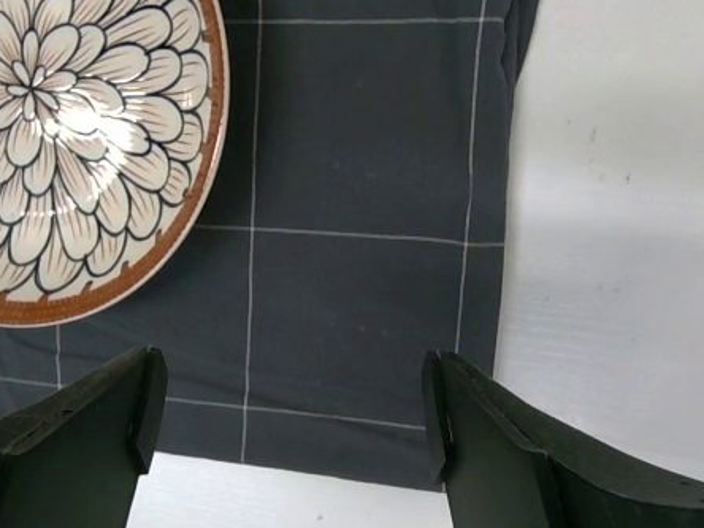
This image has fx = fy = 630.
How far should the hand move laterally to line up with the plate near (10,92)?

left 13.4 centimeters

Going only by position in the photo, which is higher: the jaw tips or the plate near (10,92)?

the plate near (10,92)

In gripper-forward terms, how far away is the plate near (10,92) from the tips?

16.6 centimeters

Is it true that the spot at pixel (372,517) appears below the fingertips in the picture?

yes

